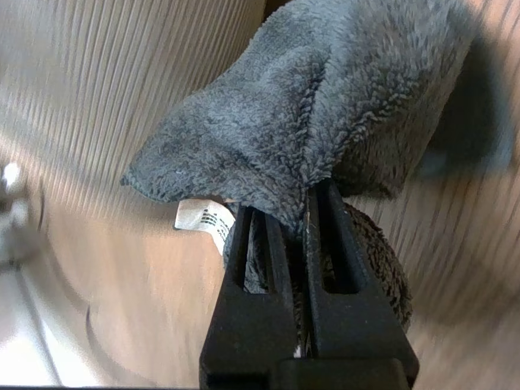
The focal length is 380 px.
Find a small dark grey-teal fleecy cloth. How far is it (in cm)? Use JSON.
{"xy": [314, 98], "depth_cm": 11.2}
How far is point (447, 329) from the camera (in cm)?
19.9
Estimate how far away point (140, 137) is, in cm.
19.5
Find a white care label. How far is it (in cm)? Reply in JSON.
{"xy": [201, 219], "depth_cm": 13.3}
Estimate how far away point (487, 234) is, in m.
0.17
